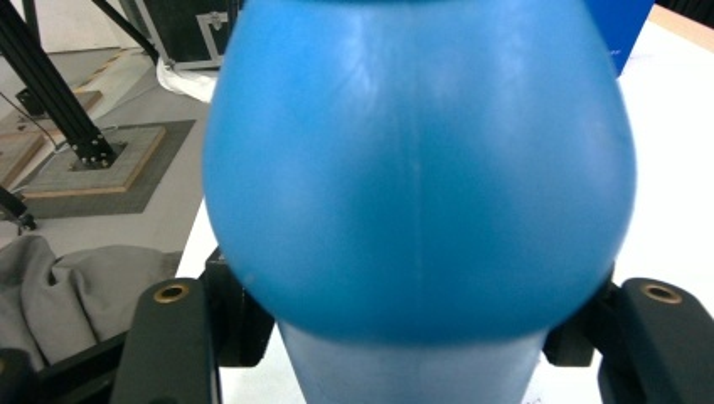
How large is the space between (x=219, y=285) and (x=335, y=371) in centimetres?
3.3

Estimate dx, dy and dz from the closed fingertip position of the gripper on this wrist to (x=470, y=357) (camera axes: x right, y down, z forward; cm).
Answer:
(0.8, 1.7, -5.8)

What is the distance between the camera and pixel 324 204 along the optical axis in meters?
0.045

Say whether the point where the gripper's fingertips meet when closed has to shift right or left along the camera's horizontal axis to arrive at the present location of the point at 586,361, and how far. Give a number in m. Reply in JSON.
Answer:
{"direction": "right", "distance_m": 0.041}

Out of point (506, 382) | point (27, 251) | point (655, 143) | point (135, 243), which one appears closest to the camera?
point (506, 382)

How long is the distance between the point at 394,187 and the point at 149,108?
82.81 inches

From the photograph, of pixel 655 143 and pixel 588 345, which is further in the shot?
pixel 655 143

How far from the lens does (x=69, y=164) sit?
146.9cm

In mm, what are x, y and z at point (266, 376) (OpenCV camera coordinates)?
(-44, 86, 178)

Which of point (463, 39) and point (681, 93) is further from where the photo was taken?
point (681, 93)

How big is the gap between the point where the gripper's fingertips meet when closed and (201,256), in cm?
16.9

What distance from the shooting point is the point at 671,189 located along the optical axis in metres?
0.244

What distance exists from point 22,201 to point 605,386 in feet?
5.960

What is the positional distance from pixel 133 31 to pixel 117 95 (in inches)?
13.84

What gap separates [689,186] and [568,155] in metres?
0.283

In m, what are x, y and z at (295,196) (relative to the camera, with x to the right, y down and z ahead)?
(-0.008, -0.001, 0.046)

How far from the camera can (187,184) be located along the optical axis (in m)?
1.351

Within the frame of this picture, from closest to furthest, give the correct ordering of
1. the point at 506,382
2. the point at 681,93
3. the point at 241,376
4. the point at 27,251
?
the point at 506,382
the point at 241,376
the point at 681,93
the point at 27,251

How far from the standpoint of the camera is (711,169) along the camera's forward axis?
0.836ft

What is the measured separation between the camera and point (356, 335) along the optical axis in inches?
2.04

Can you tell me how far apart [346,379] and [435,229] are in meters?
0.037

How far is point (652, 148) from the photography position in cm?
27.6

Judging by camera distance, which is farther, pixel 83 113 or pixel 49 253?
pixel 83 113

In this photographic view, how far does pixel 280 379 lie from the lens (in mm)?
177

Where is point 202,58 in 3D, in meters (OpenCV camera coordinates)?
(-0.788, -0.738, 1.871)

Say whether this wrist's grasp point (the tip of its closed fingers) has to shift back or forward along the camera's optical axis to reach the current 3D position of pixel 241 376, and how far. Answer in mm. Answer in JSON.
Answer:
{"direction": "forward", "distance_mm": 67}

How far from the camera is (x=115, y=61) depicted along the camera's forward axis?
7.598 feet
